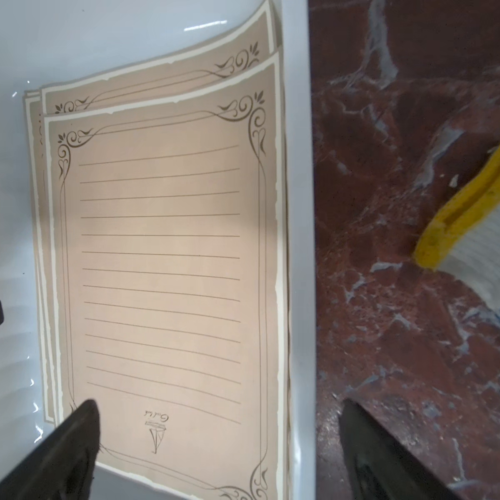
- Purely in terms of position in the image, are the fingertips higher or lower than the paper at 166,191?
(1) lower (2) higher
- 1
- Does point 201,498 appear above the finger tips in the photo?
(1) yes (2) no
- 2
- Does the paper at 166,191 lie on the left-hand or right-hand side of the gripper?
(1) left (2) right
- 1
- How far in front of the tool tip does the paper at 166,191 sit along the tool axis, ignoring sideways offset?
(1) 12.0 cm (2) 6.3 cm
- 1
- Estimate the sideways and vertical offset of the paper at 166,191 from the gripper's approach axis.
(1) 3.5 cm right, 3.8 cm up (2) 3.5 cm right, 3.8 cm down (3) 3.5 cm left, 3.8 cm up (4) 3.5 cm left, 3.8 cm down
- 3
